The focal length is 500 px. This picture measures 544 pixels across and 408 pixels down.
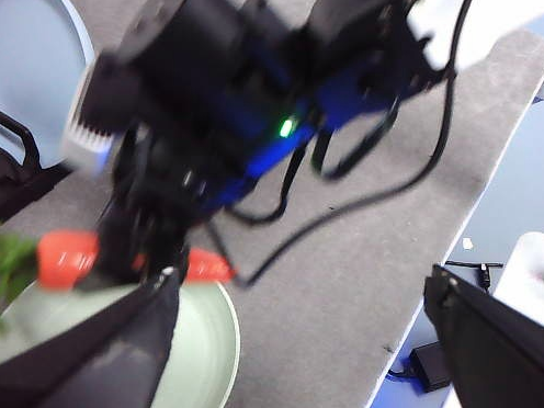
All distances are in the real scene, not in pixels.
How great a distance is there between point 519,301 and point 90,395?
47.5 centimetres

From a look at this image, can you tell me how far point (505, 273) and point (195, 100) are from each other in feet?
1.282

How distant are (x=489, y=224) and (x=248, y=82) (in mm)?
1372

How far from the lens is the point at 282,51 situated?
253 mm

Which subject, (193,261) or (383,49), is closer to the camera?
(383,49)

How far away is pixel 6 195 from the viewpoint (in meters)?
0.514

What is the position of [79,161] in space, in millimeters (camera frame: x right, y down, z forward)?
(-107, -24, 285)

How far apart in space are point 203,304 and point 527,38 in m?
0.663

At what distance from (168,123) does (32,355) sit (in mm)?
185

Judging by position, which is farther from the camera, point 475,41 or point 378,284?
point 378,284

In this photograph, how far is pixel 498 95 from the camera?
0.670 m

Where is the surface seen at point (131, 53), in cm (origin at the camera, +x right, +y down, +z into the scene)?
(-6.7, -7.2, 24.0)

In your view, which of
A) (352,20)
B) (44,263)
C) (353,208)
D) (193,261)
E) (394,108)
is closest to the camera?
(352,20)

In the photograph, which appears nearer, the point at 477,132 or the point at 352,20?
the point at 352,20

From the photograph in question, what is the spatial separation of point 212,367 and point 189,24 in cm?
29.3

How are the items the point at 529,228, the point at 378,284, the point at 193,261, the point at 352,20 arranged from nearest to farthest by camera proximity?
the point at 352,20 < the point at 193,261 < the point at 378,284 < the point at 529,228

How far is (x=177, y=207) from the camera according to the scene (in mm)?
283

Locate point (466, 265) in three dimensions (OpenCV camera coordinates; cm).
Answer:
(54.0, 17.2, 136.1)

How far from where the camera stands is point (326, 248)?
51.0 centimetres

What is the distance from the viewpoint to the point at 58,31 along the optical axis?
490 millimetres

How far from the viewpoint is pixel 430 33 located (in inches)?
9.71

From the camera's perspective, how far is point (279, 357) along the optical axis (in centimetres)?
43.9

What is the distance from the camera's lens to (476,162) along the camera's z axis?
23.24 inches
